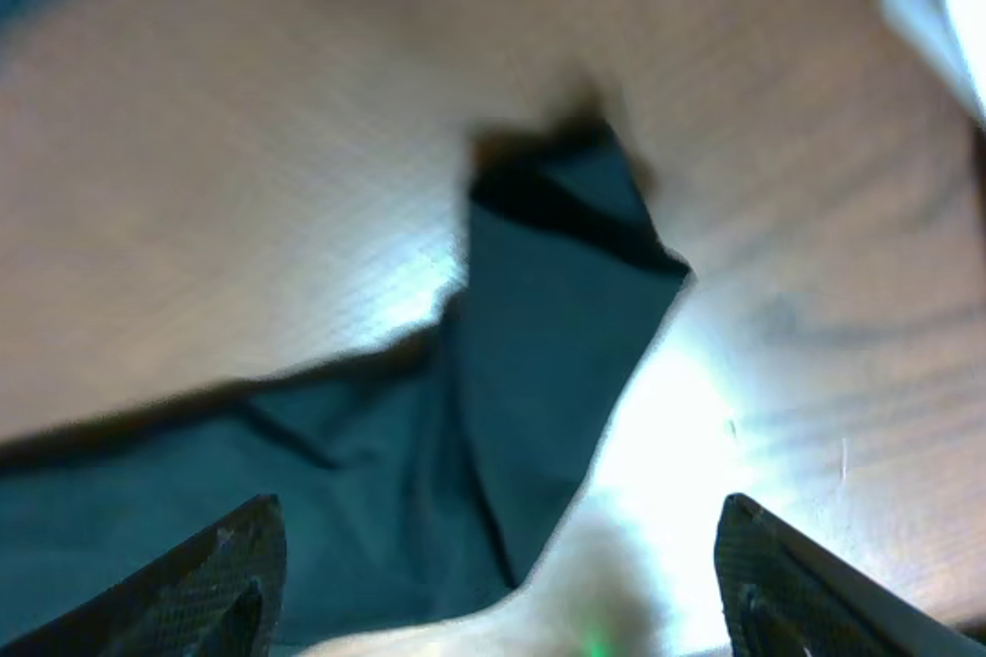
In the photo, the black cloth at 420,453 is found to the left of the gripper.
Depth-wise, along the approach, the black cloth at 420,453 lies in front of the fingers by 4 in.
